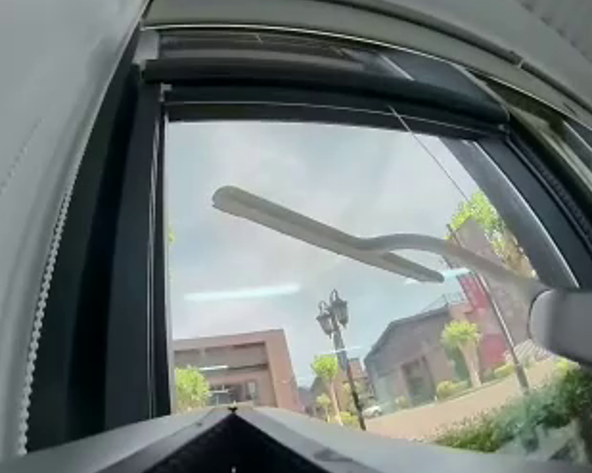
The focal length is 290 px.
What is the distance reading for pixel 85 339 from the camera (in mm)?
143

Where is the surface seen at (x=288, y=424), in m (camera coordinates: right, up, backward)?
(0.000, -0.061, -0.084)

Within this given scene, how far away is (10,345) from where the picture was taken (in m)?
0.094

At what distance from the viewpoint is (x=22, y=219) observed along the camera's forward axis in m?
0.123

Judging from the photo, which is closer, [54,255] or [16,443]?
[16,443]

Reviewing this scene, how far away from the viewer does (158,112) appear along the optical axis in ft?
1.143

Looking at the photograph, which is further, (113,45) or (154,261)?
(113,45)

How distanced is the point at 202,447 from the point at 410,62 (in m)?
1.251

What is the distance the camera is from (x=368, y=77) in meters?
0.529

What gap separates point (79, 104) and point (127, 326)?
0.224 m

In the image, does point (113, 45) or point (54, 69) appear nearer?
point (54, 69)

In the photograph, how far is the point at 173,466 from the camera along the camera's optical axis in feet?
0.194

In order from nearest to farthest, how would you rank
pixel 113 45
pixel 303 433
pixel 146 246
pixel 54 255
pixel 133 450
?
pixel 133 450
pixel 303 433
pixel 54 255
pixel 146 246
pixel 113 45

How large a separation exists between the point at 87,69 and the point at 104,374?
309 millimetres

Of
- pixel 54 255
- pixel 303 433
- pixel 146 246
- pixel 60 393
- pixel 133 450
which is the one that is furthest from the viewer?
pixel 146 246

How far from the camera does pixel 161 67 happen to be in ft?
1.290

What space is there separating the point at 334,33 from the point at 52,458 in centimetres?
75.8

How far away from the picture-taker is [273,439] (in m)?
0.075

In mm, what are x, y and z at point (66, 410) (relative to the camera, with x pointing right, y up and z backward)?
(-118, -92, -105)

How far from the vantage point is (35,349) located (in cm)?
11.3

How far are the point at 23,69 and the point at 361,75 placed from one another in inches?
20.93

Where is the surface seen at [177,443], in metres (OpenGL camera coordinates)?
(-0.032, -0.059, -0.065)

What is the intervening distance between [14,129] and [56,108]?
0.250 ft
